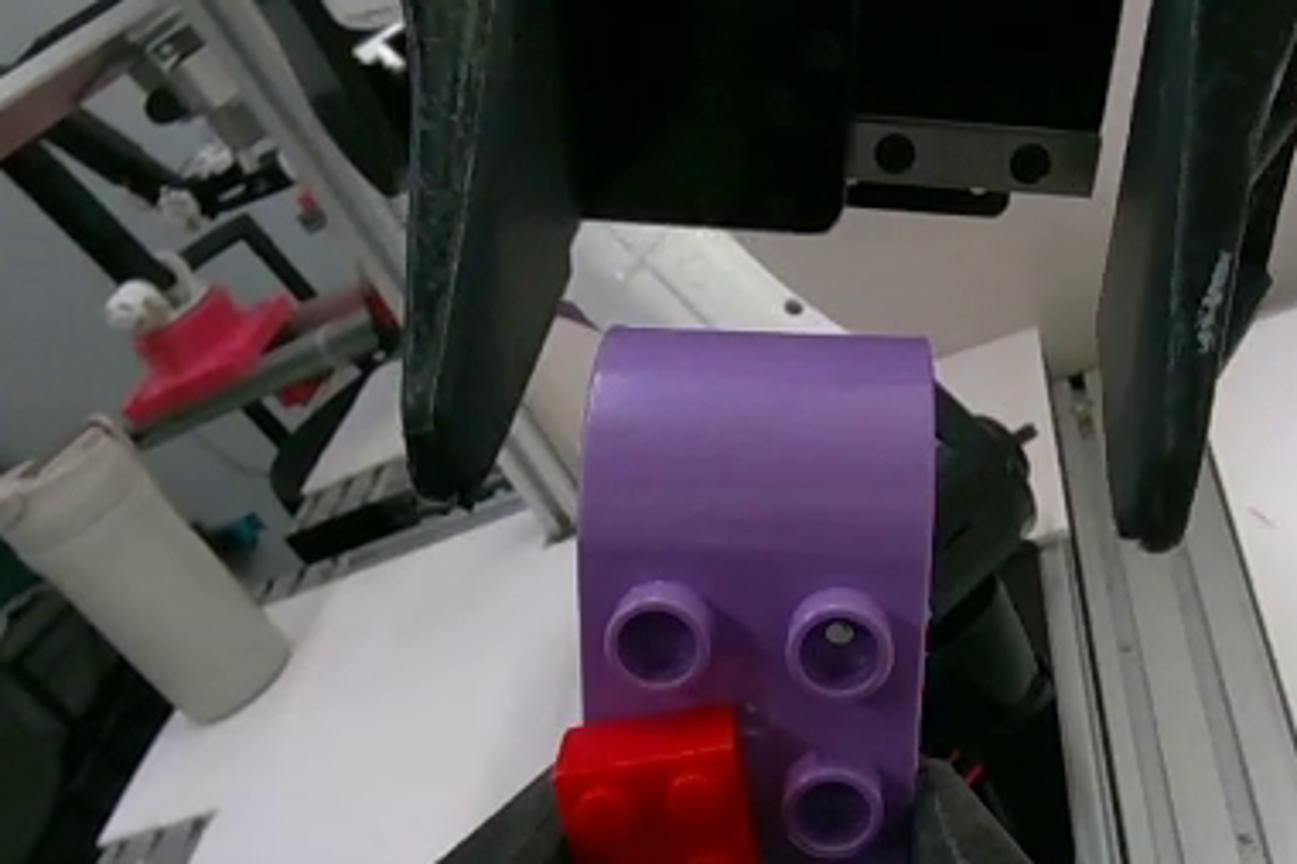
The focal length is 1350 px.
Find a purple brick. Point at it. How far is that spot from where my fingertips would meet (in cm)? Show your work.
Where the fingertips would meet: at (752, 787), depth ≈ 14.9 cm
Purple brick: at (756, 507), depth ≈ 11.9 cm
Forward = object depth - fingertip depth = 11.9 - 14.9 = -3.0 cm
Right of the fingertips ≈ 0.2 cm
Down from the fingertips ≈ -2.9 cm
Straight-line distance = √(forward² + right² + down²) = √((-3.0)² + 0.2² + (-2.9)²) = 4.2 cm
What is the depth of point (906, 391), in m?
0.12
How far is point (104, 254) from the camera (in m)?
1.32
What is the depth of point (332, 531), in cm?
103.1
